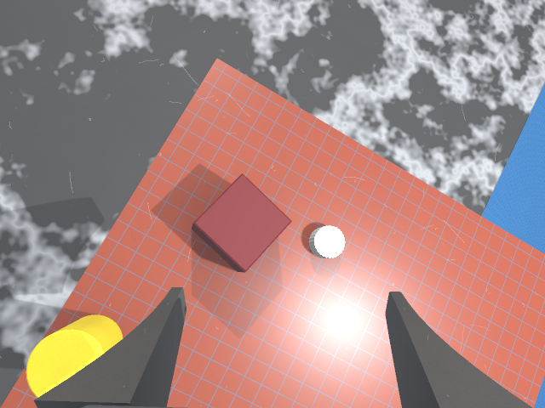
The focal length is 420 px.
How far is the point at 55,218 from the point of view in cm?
30.7

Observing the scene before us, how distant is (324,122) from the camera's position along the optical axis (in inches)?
14.23

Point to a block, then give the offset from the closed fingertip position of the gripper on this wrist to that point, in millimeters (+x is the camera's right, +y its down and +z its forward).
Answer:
(241, 224), offset (-26, -21, 134)

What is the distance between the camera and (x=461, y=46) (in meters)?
0.403

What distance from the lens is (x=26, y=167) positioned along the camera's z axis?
1.008 feet

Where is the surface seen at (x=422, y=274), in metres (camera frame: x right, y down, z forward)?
(0.129, 0.060, 0.361)

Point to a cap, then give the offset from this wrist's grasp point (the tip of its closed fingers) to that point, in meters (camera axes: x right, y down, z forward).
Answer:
[327, 242], offset (0.039, -0.004, 0.180)

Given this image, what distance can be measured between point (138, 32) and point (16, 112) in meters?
0.111

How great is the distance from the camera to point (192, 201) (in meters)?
0.329

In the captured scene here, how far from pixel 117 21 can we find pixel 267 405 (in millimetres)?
323

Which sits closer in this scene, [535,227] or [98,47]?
[98,47]

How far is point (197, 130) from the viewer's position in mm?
337

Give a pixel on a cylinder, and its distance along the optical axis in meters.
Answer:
[70, 351], 0.230 meters

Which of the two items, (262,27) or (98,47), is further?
(262,27)

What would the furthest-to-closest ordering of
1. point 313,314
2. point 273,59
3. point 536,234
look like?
point 536,234
point 273,59
point 313,314

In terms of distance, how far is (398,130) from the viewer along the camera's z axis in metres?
0.376

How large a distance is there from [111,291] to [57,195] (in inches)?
3.19

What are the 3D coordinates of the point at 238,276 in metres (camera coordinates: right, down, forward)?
(-0.026, 0.057, 0.328)

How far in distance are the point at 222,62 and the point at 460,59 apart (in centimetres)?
22.7

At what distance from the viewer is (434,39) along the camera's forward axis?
398 mm
